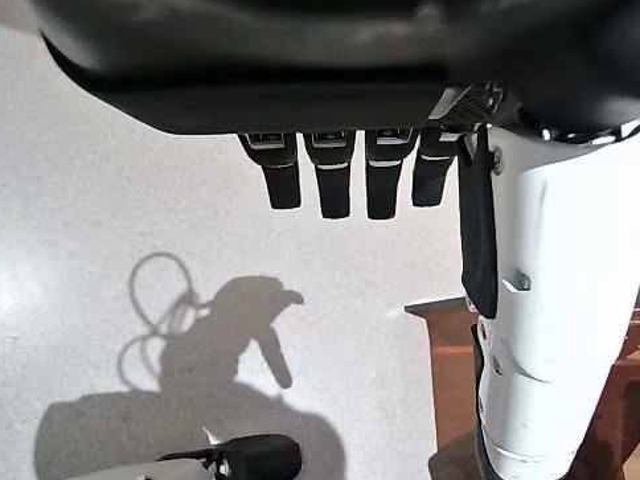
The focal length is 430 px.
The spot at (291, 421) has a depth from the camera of 0.573m.
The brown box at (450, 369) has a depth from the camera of 0.622m.
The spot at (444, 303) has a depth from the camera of 0.660m.
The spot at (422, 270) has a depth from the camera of 0.675m.
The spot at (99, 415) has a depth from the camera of 0.540m.
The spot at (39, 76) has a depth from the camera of 0.663m.
